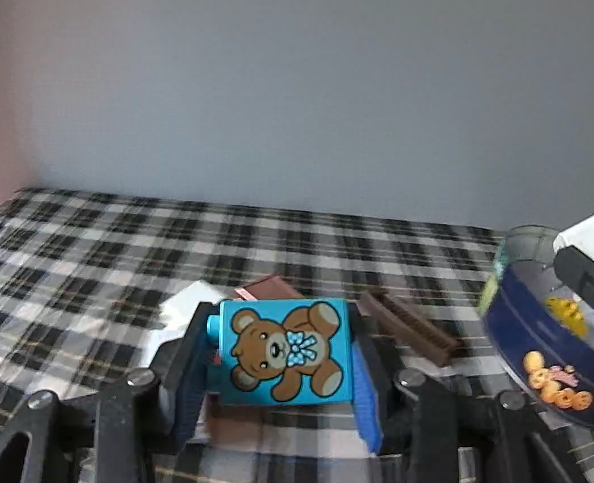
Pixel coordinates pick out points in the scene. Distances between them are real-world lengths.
From the point at (435, 375) to the point at (208, 338) it is 215 millimetres.
From the point at (216, 460) to the point at (328, 127) it is 377 millimetres.
From the point at (154, 145) to the point at (102, 81) it is 119 millimetres.
The depth of the point at (102, 81) is 375 millimetres.
